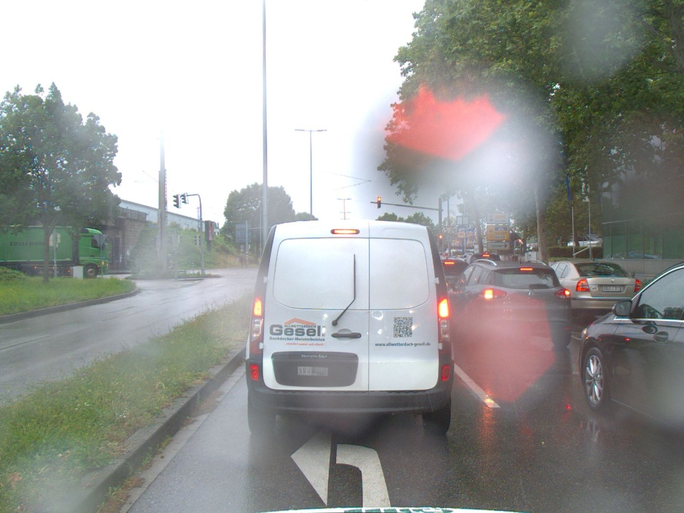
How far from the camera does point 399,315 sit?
548 cm

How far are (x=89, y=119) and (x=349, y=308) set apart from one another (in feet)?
96.8

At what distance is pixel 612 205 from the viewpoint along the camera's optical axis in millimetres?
47901

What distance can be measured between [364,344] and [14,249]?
166 ft

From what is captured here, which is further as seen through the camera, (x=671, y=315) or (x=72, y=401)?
(x=72, y=401)

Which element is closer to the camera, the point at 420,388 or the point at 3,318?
the point at 420,388

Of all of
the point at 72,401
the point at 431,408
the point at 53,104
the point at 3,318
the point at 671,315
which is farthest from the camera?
the point at 53,104

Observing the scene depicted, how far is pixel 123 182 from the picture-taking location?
33.2 meters

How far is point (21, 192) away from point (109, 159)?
4790 mm

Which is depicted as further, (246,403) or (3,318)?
(3,318)

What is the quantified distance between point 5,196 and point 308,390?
32.6 m

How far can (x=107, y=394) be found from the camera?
6494 mm

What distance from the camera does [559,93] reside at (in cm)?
1730

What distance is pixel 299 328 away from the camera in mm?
5461

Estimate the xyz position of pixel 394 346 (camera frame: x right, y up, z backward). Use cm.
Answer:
(42, -68, -546)

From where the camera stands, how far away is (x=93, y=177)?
32068 mm

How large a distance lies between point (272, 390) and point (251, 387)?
0.56 ft

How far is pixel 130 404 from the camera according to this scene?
6.06m

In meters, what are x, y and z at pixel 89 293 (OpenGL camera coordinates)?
(-9.84, -1.40, -27.27)

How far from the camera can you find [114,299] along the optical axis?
28831mm

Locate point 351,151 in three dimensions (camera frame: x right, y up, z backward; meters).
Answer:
(0.08, 0.80, -5.50)

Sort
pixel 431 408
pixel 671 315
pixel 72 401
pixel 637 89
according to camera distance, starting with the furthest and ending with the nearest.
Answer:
pixel 637 89, pixel 72 401, pixel 671 315, pixel 431 408

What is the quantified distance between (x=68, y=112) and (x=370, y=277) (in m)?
30.1
